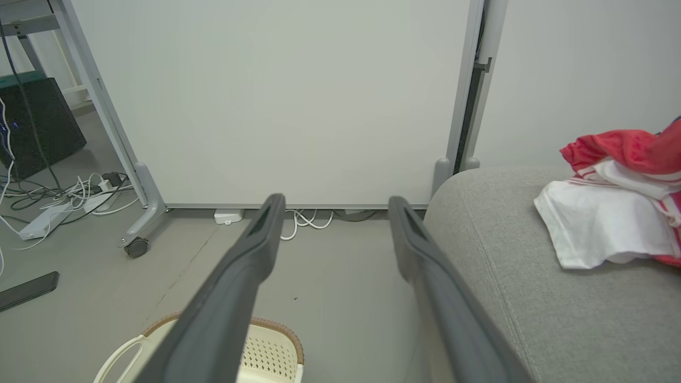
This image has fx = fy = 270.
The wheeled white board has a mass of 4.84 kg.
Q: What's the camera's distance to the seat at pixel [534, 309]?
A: 238 millimetres
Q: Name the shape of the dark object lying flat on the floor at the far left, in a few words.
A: A long, thin bar
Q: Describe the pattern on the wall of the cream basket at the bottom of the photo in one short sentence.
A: The basket's wall is covered in rows of small holes.
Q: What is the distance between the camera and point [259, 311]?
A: 633 millimetres
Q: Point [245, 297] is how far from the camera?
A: 72 millimetres
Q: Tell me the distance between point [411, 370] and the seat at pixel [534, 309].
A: 368 millimetres
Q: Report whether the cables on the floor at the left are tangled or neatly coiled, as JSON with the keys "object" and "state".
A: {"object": "cables", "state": "tangled"}
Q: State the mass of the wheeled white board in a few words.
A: 4.84 kg
